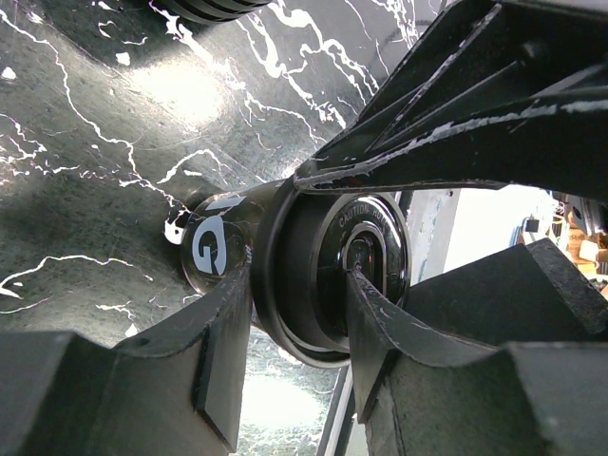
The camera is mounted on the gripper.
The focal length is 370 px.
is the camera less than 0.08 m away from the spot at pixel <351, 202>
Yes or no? No.
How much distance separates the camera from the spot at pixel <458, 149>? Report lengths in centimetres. 8.0 cm.
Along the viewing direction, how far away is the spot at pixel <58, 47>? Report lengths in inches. 6.3 in.
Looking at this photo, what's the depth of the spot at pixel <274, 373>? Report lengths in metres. 0.267 m.
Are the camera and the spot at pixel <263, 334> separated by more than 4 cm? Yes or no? Yes.
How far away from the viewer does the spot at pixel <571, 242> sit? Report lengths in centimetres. 315.5 cm.
